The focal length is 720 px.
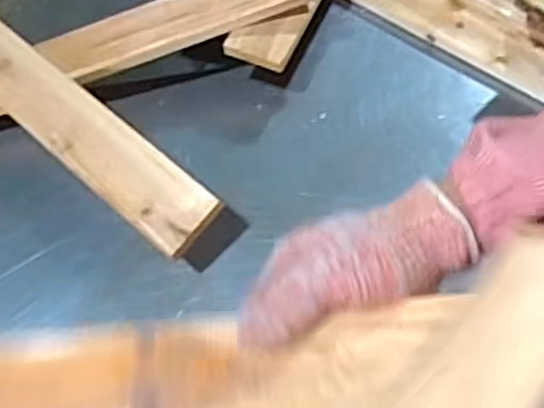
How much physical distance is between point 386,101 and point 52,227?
0.328 meters

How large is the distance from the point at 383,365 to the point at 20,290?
384 millimetres

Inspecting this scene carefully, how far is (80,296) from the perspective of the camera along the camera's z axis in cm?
64.9

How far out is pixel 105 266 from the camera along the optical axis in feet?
2.145

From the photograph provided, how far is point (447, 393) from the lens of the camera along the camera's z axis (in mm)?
341

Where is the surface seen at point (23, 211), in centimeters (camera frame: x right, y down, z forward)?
(-22.0, 0.3, 68.8)

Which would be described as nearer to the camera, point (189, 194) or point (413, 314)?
point (413, 314)

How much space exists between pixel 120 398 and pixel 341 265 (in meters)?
0.126

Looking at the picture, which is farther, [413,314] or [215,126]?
[215,126]

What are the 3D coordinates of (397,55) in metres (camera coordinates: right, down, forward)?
(0.127, -0.150, 0.707)

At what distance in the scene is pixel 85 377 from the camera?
38.7 centimetres

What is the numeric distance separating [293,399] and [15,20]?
0.585 meters

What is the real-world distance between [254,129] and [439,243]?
1.162 feet

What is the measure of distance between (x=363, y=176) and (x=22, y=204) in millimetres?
310

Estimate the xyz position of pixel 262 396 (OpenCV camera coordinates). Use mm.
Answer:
(-3, 97, 389)

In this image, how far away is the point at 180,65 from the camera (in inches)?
29.20

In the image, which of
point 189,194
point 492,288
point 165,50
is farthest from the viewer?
point 165,50

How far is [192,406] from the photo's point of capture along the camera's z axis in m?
0.386

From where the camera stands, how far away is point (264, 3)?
2.170 feet

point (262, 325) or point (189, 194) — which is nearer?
point (262, 325)

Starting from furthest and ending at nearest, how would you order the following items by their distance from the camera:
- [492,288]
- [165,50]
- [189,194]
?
[165,50], [189,194], [492,288]

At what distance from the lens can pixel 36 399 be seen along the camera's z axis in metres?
0.385

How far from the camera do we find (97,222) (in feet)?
2.194
